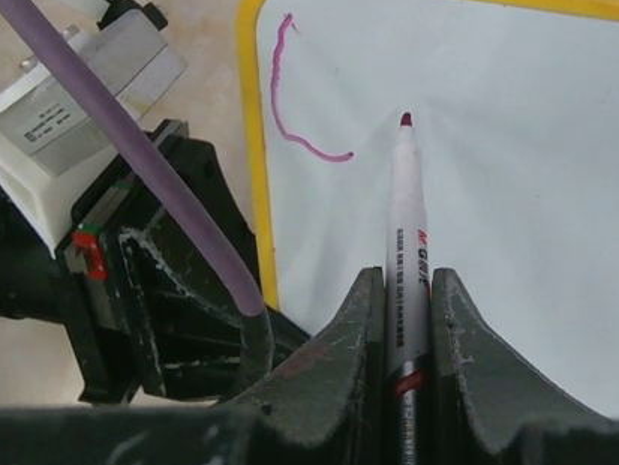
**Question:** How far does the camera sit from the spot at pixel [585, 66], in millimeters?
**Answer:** 167 millimeters.

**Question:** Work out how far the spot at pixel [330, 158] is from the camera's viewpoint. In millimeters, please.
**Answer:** 217 millimeters.

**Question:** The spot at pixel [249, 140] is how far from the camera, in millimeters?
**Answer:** 221 millimeters.

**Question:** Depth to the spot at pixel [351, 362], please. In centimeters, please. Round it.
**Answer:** 9 centimeters.

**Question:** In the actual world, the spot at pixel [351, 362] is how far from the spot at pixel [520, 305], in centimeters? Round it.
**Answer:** 16 centimeters.

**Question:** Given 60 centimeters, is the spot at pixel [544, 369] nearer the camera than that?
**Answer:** Yes.

